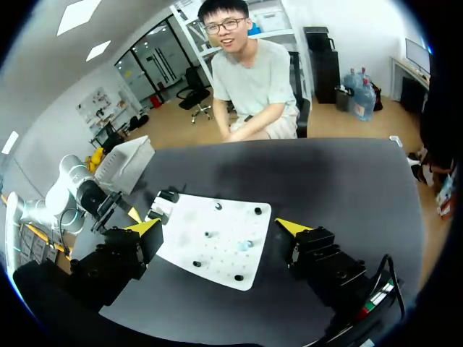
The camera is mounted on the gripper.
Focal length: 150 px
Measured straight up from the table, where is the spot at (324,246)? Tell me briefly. Its height is 6.4 inches.
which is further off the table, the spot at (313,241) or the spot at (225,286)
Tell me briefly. It's the spot at (313,241).
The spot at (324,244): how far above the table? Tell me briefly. Its height is 6.4 inches.
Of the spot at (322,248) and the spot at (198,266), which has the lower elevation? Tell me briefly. The spot at (198,266) is lower.
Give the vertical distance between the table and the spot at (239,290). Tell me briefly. It's 0.0 inches up.
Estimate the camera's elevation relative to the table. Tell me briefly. The camera is at 10.2 inches.
